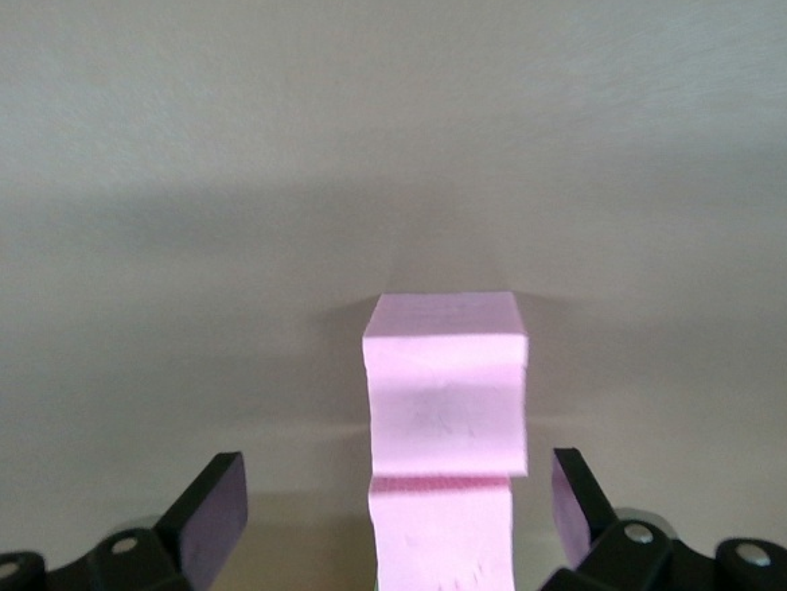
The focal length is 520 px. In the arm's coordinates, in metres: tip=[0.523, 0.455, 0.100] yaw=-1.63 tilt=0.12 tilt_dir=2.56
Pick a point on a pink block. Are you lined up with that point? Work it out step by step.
Pink block: pixel (440, 529)
Where the gripper would land: (411, 398)
Error right in the image ≈ 0.011 m
Error up in the image ≈ -0.061 m
Image right, in the arm's axes = (cos(yaw), sin(yaw)) = (cos(-1.63), sin(-1.63)) = (-0.059, -0.998)
Image up, in the arm's axes = (-sin(yaw), cos(yaw)) = (0.998, -0.059)
Move = error right * image right + error up * image up = 0.011 * (-0.059, -0.998) + (-0.061) * (0.998, -0.059) = (-0.062, -0.007) m
New position = tip + move = (0.523, 0.455) + (-0.062, -0.007) = (0.461, 0.448) m
Distance to move = sqrt((-0.062)^2 + (-0.007)^2) = 0.062 m
Lined up (within 0.02 m)? 0.062 >= 0.02, so no
